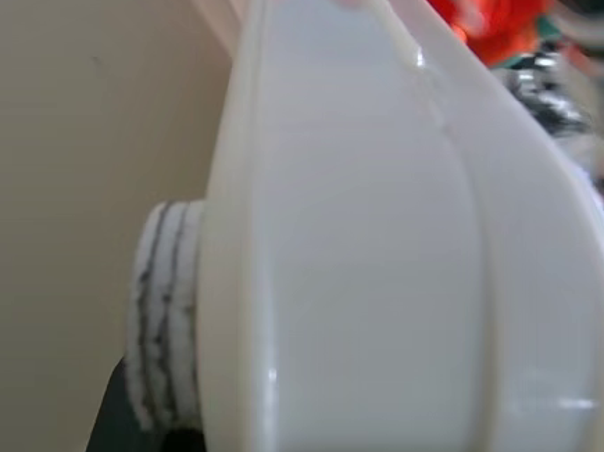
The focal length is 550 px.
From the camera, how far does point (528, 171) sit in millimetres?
66

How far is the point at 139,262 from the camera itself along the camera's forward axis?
63mm

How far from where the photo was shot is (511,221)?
61 mm

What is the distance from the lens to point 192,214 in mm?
66

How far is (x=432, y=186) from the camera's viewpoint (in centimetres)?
6.2

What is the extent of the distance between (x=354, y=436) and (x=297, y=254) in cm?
2.0

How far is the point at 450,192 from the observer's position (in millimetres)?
62

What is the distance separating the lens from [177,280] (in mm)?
61

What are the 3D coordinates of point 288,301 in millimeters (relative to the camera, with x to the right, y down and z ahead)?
(-1, 8, 56)

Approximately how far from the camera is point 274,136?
6.8 cm

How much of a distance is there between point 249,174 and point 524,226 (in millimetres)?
32

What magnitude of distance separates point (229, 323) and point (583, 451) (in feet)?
0.129

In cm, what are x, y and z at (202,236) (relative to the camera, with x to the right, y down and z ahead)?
(-1.2, 0.1, 6.5)

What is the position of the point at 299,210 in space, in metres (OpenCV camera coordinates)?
(0.000, -0.002, 0.061)

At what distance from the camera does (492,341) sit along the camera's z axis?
0.056 meters

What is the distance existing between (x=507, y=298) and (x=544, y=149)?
23mm
